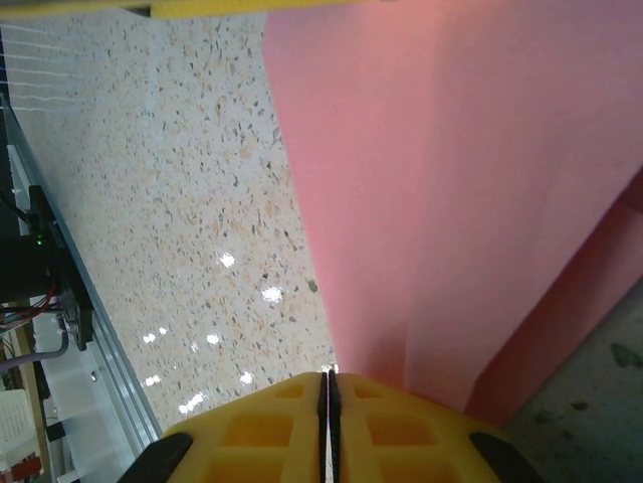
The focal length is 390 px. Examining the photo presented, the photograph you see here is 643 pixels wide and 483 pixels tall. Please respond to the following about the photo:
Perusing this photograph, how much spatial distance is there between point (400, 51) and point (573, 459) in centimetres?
7.9

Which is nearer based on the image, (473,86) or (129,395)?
(473,86)

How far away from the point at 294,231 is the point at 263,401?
51 millimetres

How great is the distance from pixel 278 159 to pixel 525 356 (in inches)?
3.07

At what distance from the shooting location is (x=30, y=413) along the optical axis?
1592mm

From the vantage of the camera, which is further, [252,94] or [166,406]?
[166,406]

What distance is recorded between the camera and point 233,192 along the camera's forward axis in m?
0.133

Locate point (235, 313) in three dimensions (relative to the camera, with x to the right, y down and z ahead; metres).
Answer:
(-0.033, 0.025, 0.147)

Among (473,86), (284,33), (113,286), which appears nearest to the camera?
(473,86)

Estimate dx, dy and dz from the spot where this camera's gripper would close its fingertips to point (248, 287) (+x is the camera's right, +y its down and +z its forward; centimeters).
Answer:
(-2.7, -2.0, 4.3)

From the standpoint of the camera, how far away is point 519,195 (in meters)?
0.062

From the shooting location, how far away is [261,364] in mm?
139

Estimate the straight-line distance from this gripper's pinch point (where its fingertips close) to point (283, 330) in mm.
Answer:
36

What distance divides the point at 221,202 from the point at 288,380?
78mm

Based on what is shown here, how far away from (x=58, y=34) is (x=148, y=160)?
0.167 m

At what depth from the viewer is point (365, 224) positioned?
8.8 cm

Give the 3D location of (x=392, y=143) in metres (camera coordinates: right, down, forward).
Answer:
(0.014, -0.020, 0.079)

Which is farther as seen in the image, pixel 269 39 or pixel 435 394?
pixel 269 39

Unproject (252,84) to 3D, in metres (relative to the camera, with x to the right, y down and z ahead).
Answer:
(-0.021, -0.047, 0.114)

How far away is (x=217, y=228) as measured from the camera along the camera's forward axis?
14.6 cm

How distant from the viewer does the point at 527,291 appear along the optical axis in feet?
0.210

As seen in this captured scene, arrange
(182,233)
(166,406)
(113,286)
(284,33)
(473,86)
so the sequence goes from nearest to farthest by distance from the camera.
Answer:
(473,86) < (284,33) < (182,233) < (166,406) < (113,286)

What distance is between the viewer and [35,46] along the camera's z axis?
33.1 centimetres

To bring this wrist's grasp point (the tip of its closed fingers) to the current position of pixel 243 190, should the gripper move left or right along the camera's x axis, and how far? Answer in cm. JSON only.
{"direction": "left", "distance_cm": 2.7}

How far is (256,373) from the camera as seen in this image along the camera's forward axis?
14.4 cm

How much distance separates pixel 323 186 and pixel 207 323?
98 millimetres

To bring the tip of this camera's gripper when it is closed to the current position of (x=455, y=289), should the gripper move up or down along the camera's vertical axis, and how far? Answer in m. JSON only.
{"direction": "up", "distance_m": 0.026}
